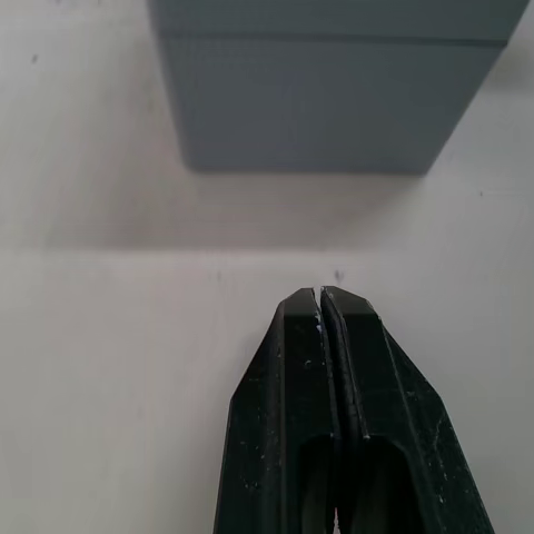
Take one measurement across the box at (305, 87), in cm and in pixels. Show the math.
Actual size ≈ 6.8 cm
Endpoints: (167, 87), (478, 87)
Size in the image = 478 − 167 = 311 px
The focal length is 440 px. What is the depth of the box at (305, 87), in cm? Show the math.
Depth = focal length × actual size / size in the image = 440 × 6.8 / 311 = 9.6 cm
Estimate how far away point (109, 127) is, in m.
0.121
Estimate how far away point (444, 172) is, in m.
0.123
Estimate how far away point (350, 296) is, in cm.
9.3
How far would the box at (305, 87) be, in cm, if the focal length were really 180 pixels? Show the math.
Depth = focal length × actual size / size in the image = 180 × 6.8 / 311 = 3.9 cm
